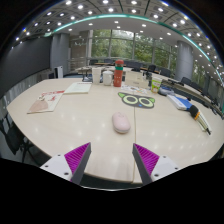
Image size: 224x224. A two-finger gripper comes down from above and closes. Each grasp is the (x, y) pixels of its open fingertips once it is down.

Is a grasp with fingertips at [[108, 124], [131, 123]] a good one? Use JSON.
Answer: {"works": true}

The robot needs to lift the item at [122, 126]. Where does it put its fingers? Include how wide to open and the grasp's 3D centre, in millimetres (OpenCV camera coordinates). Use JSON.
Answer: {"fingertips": [[109, 123], [131, 123]], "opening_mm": 80, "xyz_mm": [31, 44, 316]}

